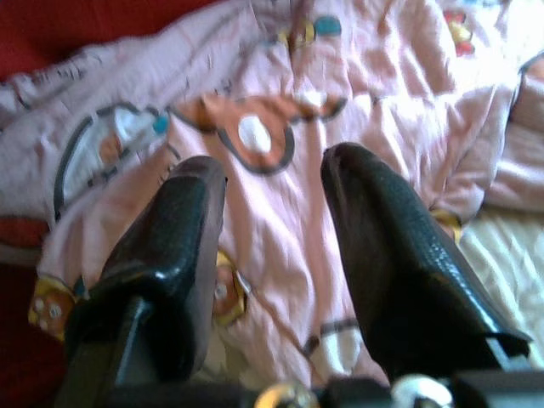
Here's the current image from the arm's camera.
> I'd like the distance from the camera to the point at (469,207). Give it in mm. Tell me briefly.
The depth is 353 mm.
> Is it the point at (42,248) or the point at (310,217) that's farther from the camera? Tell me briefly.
The point at (42,248) is deeper.
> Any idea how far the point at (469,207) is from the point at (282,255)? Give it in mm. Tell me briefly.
I get 205 mm.
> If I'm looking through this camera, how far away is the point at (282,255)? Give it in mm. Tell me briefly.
I'd estimate 321 mm.
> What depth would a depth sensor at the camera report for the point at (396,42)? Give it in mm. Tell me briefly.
554 mm, roughly.
